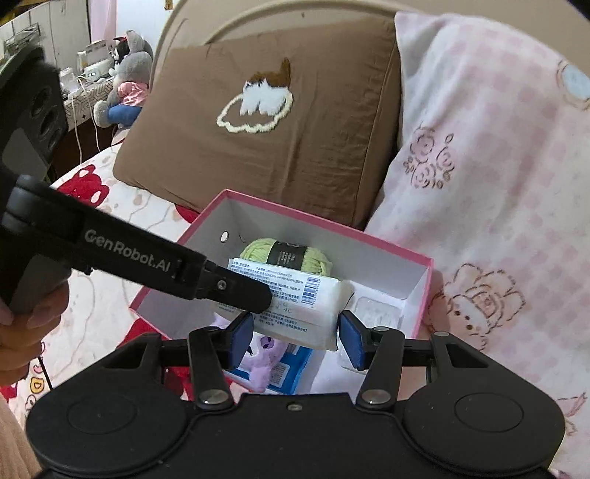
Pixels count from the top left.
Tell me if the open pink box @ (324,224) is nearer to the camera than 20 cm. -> no
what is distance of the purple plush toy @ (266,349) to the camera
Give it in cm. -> Approximately 27.9 cm.
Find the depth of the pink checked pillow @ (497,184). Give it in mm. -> 203 mm, roughly.
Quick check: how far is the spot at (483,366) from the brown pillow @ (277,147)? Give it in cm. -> That's roughly 33.7 cm.
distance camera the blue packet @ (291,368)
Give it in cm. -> Around 29.5 cm.
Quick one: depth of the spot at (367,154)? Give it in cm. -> Roughly 30.8 cm.
